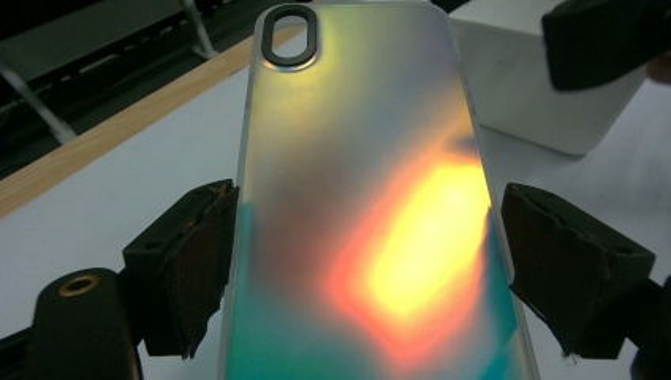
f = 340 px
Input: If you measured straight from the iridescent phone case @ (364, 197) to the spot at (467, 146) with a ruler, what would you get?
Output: 32 mm
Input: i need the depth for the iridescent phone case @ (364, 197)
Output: 84 mm
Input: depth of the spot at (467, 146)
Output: 92 mm
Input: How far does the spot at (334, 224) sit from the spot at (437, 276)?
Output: 26 mm
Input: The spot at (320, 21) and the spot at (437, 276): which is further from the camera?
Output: the spot at (320, 21)
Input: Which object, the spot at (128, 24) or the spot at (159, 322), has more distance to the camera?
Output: the spot at (128, 24)
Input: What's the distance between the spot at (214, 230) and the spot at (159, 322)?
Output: 21 mm
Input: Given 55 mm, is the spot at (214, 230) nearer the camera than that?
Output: no
